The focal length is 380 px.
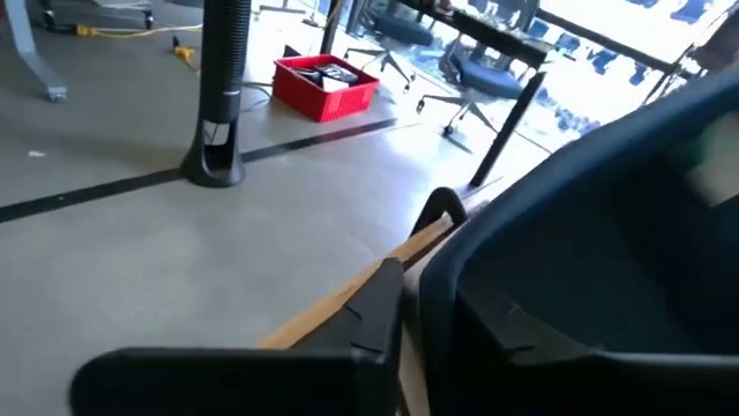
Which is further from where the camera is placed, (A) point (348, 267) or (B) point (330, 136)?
(B) point (330, 136)

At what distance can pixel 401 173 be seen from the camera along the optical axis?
2015 mm

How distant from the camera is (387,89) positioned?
2.95 m

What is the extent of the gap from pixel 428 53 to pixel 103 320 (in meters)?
2.83

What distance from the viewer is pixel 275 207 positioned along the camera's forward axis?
4.935 ft

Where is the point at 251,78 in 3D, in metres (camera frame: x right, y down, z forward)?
(-0.753, -0.825, 2.304)

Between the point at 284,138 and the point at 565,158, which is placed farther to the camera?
the point at 284,138

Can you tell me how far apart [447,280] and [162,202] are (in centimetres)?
148.1

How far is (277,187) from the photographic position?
5.281ft

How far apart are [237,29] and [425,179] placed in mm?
1183

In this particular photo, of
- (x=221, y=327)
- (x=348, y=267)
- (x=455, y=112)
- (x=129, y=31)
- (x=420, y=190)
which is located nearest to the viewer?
(x=221, y=327)

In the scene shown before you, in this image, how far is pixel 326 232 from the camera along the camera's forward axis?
148.4cm

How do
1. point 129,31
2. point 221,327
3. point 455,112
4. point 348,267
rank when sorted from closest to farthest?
1. point 221,327
2. point 348,267
3. point 129,31
4. point 455,112

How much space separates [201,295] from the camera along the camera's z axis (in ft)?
3.63

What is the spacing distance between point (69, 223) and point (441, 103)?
8.424 feet

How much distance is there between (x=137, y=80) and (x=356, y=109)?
1242 mm

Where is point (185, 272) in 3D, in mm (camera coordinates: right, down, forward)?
(-580, 188, 1150)

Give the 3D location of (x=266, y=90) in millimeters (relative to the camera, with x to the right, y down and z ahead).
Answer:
(-663, -751, 2319)

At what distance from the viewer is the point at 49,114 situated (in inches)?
60.46

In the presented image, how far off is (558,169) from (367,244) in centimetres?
140.5

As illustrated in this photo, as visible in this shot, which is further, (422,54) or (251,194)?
(422,54)

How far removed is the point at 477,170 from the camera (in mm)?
2162

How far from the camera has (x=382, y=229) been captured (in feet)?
5.26
